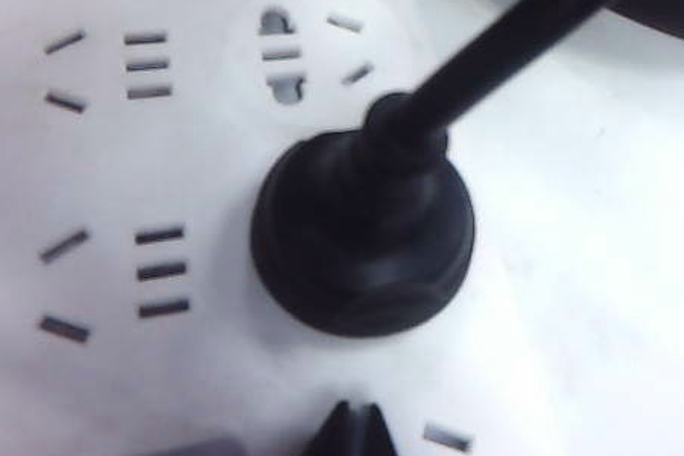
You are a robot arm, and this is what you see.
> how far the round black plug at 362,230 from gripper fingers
The distance separating the round black plug at 362,230 from the fingertips is 2.5cm.
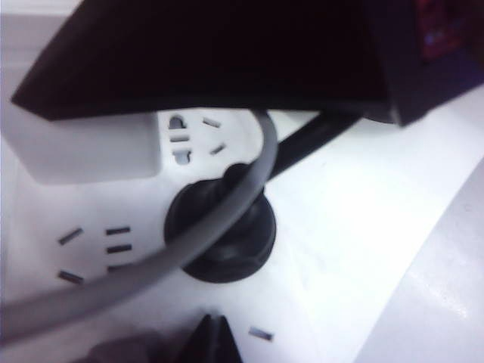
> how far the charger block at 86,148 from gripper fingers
The distance separating the charger block at 86,148 from the fingertips is 6.3cm.
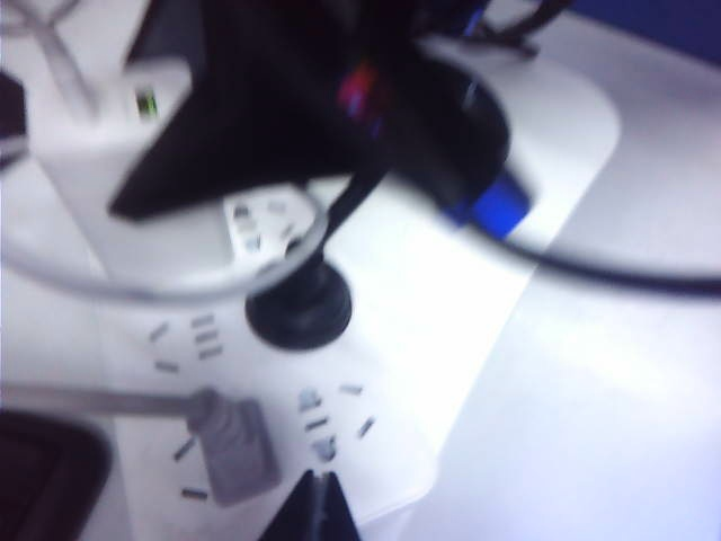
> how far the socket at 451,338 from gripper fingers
The distance separating the socket at 451,338 from the fingertips is 13.2cm.
